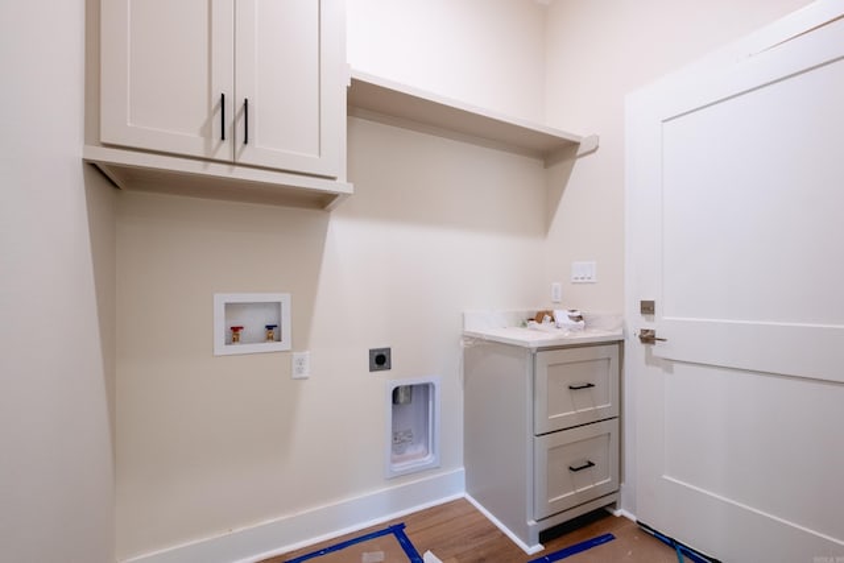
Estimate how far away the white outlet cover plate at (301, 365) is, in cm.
163.4
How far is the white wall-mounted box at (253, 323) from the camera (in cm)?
156.5
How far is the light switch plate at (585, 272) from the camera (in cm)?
209.2
